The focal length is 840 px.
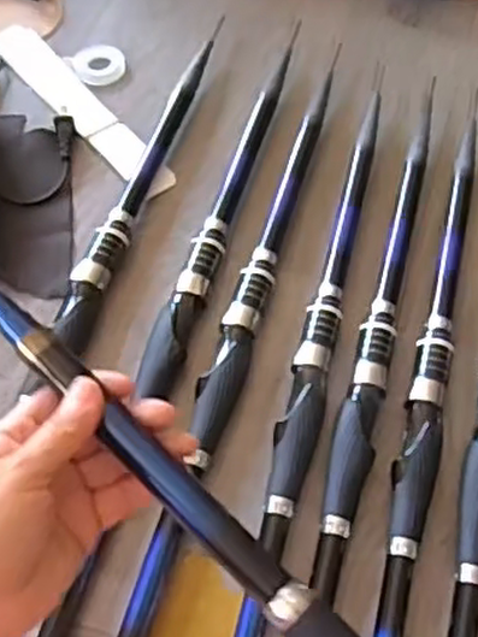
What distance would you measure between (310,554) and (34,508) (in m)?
0.255

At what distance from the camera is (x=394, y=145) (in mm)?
750

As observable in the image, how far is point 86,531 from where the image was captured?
0.398m

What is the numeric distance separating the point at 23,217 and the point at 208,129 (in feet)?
0.610

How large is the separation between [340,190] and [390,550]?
0.315 metres

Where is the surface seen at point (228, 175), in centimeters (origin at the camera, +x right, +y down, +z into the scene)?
(-0.8, -12.2, 72.0)

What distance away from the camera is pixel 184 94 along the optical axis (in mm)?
770

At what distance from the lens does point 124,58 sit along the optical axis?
82.1 cm

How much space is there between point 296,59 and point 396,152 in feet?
0.481

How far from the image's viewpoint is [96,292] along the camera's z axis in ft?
2.194

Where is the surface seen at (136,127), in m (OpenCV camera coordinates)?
(-0.092, -0.175, 0.774)

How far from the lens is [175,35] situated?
842 mm

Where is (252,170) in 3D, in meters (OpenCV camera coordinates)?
(0.013, -0.134, 0.760)

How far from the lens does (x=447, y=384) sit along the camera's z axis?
2.020 feet

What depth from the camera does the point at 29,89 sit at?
0.803 metres

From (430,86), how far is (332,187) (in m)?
0.157

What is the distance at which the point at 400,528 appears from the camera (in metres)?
0.563

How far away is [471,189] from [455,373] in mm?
175
